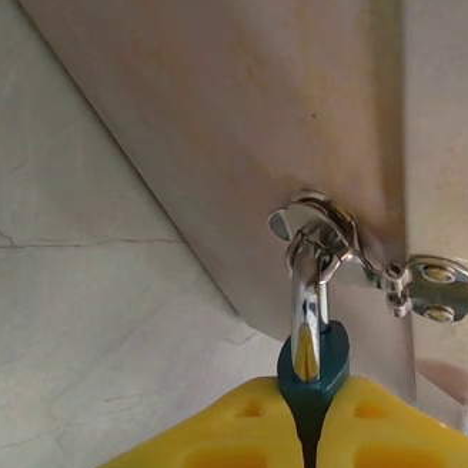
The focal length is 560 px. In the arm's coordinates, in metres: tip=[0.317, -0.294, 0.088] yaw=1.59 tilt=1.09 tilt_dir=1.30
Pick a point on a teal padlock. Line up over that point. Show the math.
Teal padlock: at (314, 367)
Spot straight below the gripper: (30, 273)
Error right in the picture ≈ 0.001 m
Error up in the picture ≈ 0.014 m, ignoring height (the point only appears below the landing spot because of the viewpoint)
Picture right, in the arm's axes = (cos(yaw), sin(yaw)) = (cos(1.59), sin(1.59)) = (-0.019, 1.000)
Picture up, in the arm's axes = (-sin(yaw), cos(yaw)) = (-1.000, -0.019)
Move = error right × picture right + error up × picture up = 0.001 × (-0.019, 1.000) + 0.014 × (-1.000, -0.019) = (-0.014, 0.001) m
Goal = tip + move = (0.317, -0.294) + (-0.014, 0.001) = (0.303, -0.293) m
Length of the move = √((-0.014)² + 0.001²) = 0.014 m
Already lined up (within 0.02 m)? 0.014 < 0.02, so yes
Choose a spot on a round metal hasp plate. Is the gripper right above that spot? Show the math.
Round metal hasp plate: at (441, 288)
Spot straight below the gripper: (30, 273)
Error right in the picture ≈ 0.022 m
Error up in the picture ≈ 0.017 m, ignoring height (the point only appears below the landing spot because of the viewpoint)
Picture right, in the arm's axes = (cos(yaw), sin(yaw)) = (cos(1.59), sin(1.59)) = (-0.019, 1.000)
Picture up, in the arm's axes = (-sin(yaw), cos(yaw)) = (-1.000, -0.019)
Move = error right × picture right + error up × picture up = 0.022 × (-0.019, 1.000) + 0.017 × (-1.000, -0.019) = (-0.017, 0.022) m
Goal = tip + move = (0.317, -0.294) + (-0.017, 0.022) = (0.300, -0.272) m
Length of the move = √((-0.017)² + 0.022²) = 0.028 m
Lined up (within 0.02 m)? 0.028 ≥ 0.02, so no
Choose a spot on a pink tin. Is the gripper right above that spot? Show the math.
Pink tin: at (287, 73)
Spot straight below the gripper: (30, 273)
Error right in the picture ≈ 0.015 m
Error up in the picture ≈ 0.053 m
Picture right, in the arm's axes = (cos(yaw), sin(yaw)) = (cos(1.59), sin(1.59)) = (-0.019, 1.000)
Picture up, in the arm's axes = (-sin(yaw), cos(yaw)) = (-1.000, -0.019)
Move = error right × picture right + error up × picture up = 0.015 × (-0.019, 1.000) + 0.053 × (-1.000, -0.019) = (-0.053, 0.014) m
Goal = tip + move = (0.317, -0.294) + (-0.053, 0.014) = (0.264, -0.280) m
Length of the move = √((-0.053)² + 0.014²) = 0.055 m
Lined up (within 0.02 m)? 0.055 ≥ 0.02, so no
